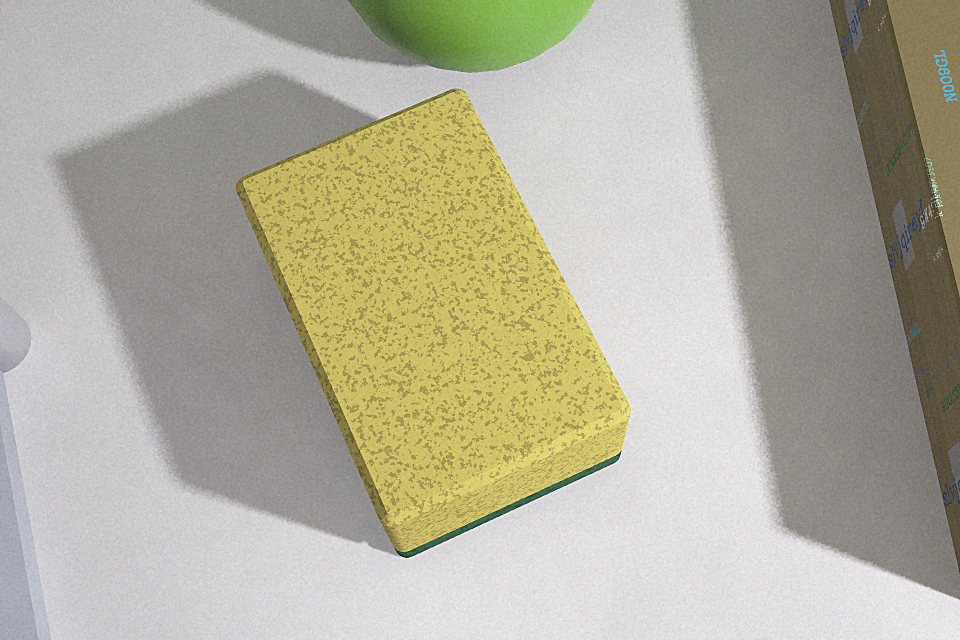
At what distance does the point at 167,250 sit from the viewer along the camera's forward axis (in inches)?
12.63

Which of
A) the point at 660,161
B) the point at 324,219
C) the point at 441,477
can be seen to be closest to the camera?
the point at 441,477

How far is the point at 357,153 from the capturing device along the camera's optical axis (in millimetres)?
287

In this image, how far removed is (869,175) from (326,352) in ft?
0.464

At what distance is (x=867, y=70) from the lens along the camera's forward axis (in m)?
0.312

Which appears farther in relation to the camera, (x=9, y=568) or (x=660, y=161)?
(x=660, y=161)

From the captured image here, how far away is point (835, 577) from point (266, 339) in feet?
0.460

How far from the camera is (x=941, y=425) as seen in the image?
0.287 metres

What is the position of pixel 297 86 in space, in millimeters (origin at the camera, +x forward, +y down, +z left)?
(336, -60, 47)

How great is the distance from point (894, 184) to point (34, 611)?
0.700 ft

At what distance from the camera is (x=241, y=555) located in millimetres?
294

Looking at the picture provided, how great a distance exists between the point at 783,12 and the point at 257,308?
153 mm

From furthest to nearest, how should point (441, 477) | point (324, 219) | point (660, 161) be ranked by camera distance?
point (660, 161), point (324, 219), point (441, 477)

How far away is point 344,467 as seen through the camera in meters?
0.300

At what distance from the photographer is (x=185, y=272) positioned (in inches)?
12.54

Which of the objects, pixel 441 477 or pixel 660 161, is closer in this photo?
pixel 441 477

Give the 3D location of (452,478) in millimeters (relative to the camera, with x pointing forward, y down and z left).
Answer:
(260, 31, 5)

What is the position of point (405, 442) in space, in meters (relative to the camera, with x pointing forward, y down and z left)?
(0.263, 0.025, 0.015)

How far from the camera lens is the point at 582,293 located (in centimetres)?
31.2

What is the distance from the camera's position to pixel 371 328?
27.2cm

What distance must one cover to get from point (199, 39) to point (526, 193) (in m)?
0.096

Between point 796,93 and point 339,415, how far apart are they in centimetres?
14.6

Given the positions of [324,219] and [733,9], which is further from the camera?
[733,9]
